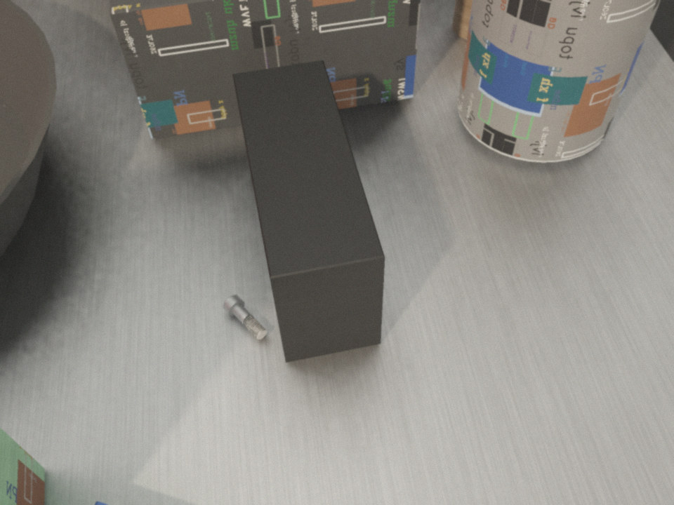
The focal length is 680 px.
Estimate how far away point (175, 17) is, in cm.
28.7
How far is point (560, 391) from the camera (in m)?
0.25
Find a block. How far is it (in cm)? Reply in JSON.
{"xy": [311, 212], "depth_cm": 23.1}
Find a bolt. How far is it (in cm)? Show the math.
Pixel: (243, 315)
Opposite edges: (227, 298), (264, 336)
Apparent span = sqrt((264 - 227)**2 + (336 - 298)**2) = 53 px
Actual span ~ 2.2 cm
Distance = focal length * actual span / apparent span = 680 * 2.2 / 53 = 28.2 cm
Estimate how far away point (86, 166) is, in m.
0.33
